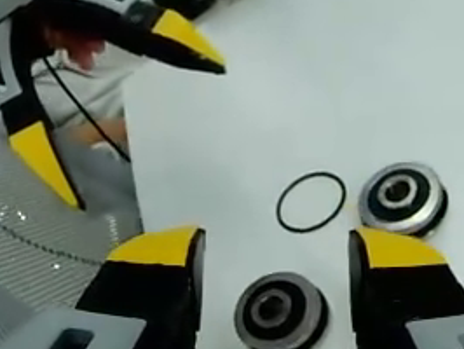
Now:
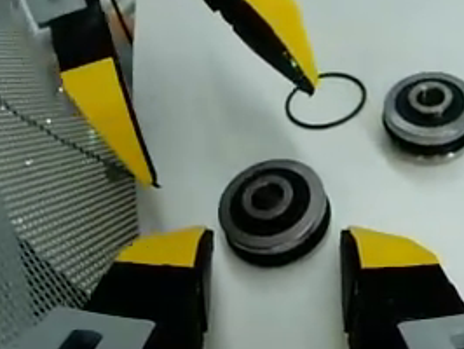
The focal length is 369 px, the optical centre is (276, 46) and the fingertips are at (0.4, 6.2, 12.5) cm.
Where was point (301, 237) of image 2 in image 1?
[305, 335]
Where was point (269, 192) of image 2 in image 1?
[272, 303]
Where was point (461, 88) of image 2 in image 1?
[424, 173]
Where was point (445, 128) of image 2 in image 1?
[417, 215]
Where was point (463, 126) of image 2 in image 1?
[433, 206]
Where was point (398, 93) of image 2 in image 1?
[369, 192]
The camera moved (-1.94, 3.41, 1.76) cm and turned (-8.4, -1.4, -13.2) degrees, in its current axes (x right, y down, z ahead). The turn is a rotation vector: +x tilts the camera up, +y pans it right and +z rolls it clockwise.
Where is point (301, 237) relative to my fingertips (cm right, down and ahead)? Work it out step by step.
Match in image 1: (305, 335)
Lens distortion: too large to triangulate
Estimated depth ≈ 11.4 cm
Right of the camera ≈ 0.8 cm
Down from the camera ≈ 6.5 cm
Offset = (right, down, depth) − fingertips = (0.8, 6.5, 11.4) − (0.4, 6.2, 12.5) = (0.4, 0.3, -1.1) cm
Between the fingers? yes
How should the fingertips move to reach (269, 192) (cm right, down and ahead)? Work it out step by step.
Match in image 1: (272, 303)
Lens distortion: too large to triangulate
Estimated depth ≈ 13.2 cm
Right of the camera ≈ -0.3 cm
Down from the camera ≈ 5.5 cm
Offset = (right, down, depth) − fingertips = (-0.3, 5.5, 13.2) − (0.4, 6.2, 12.5) = (-0.7, -0.7, 0.7) cm
Between the fingers? maybe
